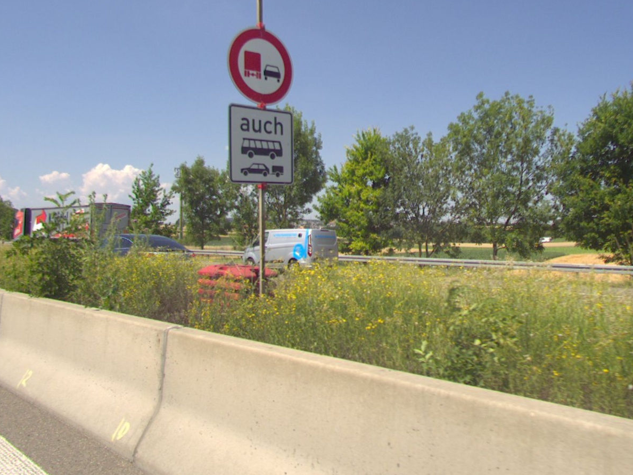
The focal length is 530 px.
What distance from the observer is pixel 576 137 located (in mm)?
22470

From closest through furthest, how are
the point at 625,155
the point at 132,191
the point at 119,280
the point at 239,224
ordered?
the point at 119,280
the point at 625,155
the point at 239,224
the point at 132,191

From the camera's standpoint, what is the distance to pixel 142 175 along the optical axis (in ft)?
169

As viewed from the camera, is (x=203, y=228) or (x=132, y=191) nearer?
(x=203, y=228)

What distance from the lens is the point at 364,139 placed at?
31.2 metres

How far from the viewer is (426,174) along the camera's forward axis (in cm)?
2783

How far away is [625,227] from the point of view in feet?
67.9

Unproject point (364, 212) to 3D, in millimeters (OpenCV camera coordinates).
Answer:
(2846, -1444, 30919)

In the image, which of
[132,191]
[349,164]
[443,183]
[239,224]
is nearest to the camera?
[443,183]

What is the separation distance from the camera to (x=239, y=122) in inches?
204

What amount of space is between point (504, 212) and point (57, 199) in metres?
21.8

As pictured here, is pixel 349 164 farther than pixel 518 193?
Yes

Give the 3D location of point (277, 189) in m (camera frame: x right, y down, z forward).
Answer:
(-2.55, -3.17, 35.83)

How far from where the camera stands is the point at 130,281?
6.87 meters

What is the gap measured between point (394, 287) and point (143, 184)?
39.2 m

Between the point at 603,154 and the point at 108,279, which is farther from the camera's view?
the point at 603,154

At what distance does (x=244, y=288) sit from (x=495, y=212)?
19.7 meters

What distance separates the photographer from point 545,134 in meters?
24.1

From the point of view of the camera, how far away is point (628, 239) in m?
20.4

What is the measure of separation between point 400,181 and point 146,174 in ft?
100.0

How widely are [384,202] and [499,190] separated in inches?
274

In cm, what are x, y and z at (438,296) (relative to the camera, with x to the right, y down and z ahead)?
(341, 158, 1453)

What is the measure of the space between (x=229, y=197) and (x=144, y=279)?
33.2 m
